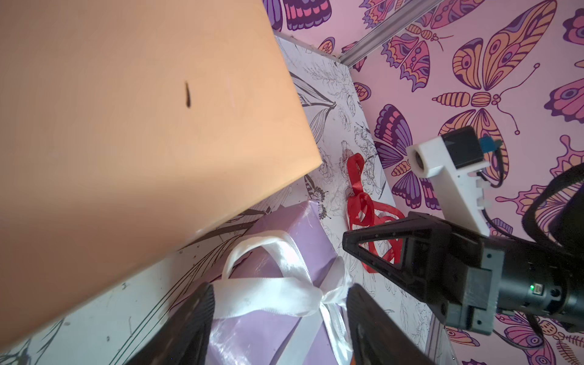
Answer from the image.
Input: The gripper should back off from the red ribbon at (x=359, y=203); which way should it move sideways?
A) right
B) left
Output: B)
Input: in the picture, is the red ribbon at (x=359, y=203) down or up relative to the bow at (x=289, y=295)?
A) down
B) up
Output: B)
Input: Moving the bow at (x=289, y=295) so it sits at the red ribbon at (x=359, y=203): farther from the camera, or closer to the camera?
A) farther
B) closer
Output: A)
